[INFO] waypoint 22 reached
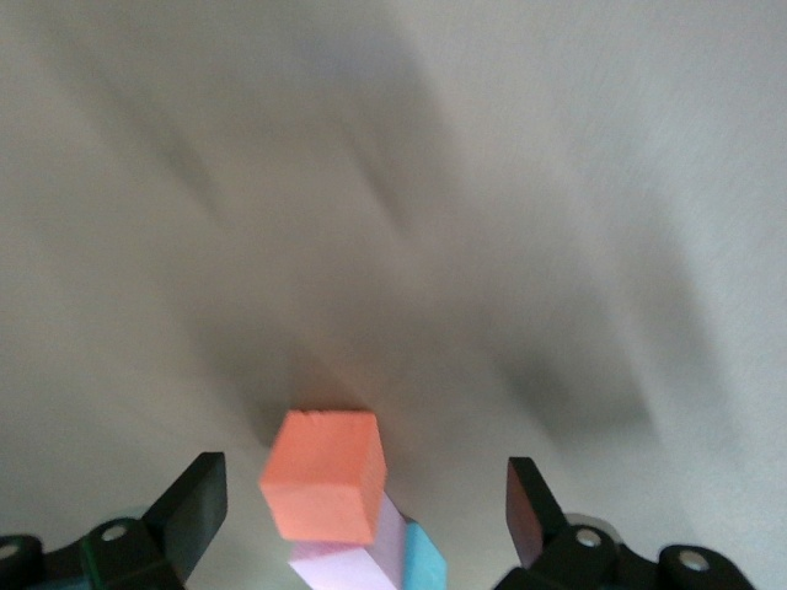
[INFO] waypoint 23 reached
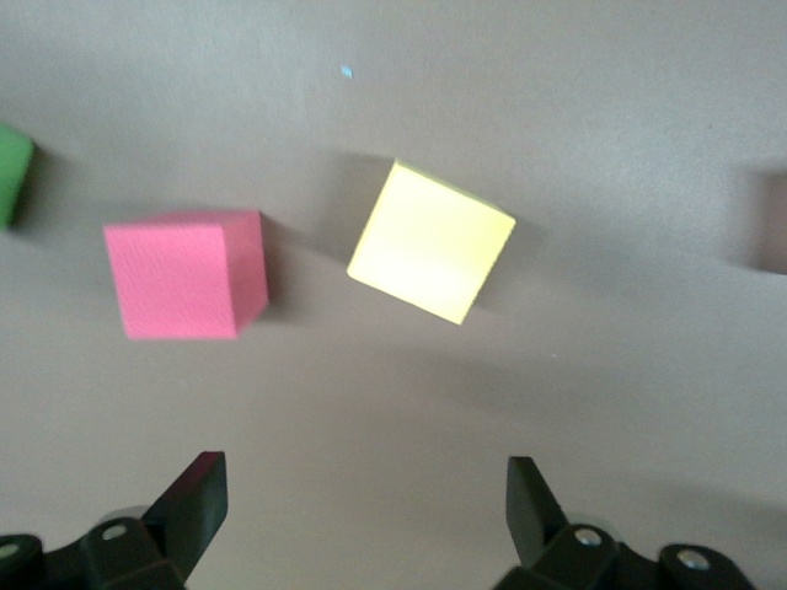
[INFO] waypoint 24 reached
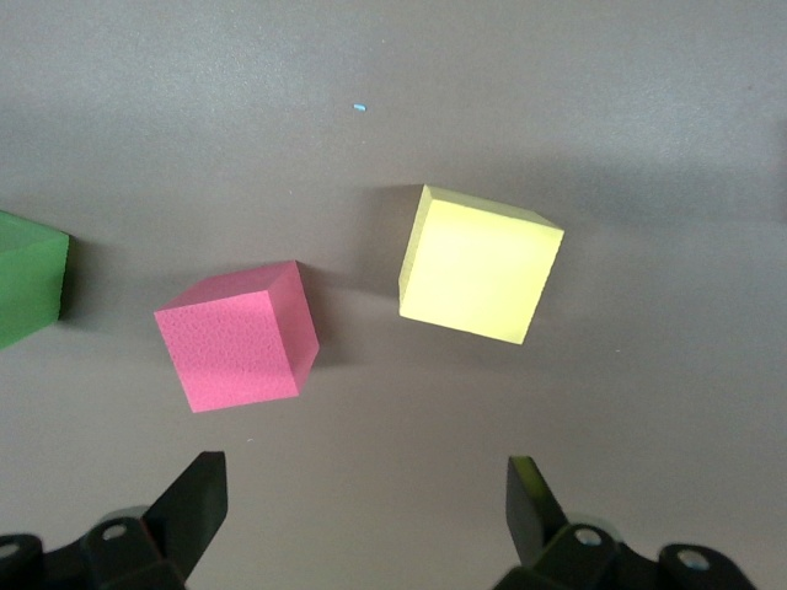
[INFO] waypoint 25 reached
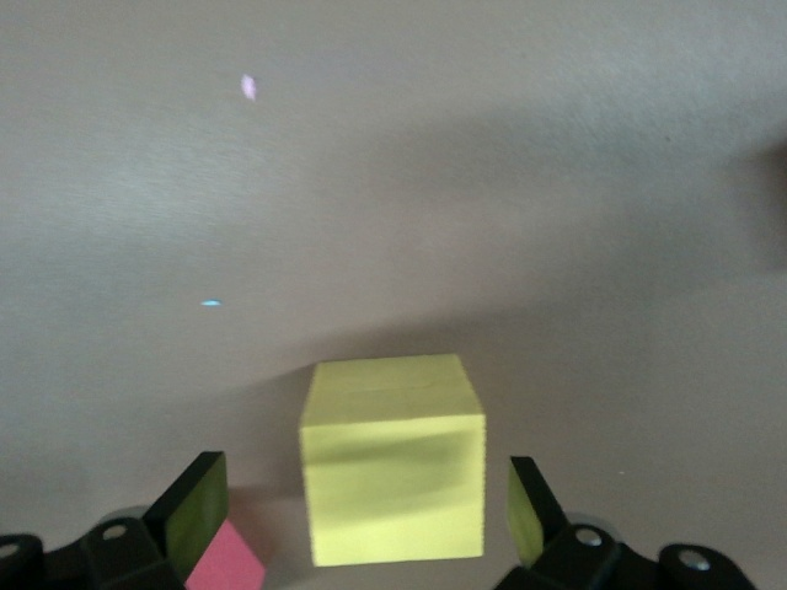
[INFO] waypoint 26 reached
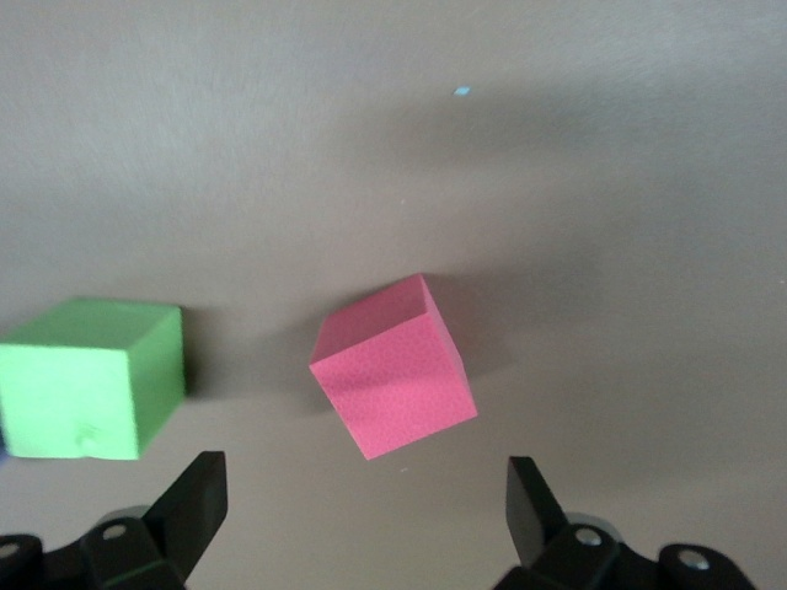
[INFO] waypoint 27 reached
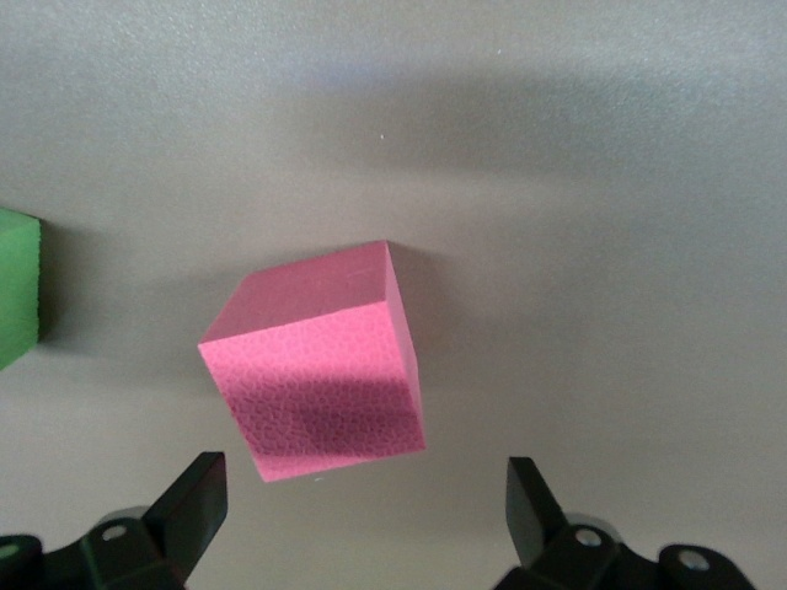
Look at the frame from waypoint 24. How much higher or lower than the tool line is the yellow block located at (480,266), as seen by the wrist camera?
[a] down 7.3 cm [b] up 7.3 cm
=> [b]
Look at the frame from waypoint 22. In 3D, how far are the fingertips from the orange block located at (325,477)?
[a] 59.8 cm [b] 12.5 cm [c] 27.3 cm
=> [b]
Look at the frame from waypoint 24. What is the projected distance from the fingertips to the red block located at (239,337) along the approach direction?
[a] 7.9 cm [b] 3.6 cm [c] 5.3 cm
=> [a]
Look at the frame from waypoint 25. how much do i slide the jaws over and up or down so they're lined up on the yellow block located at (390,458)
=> Right 0.8 cm, up 0.6 cm.
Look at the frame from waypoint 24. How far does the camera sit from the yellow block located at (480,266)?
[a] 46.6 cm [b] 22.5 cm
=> [b]
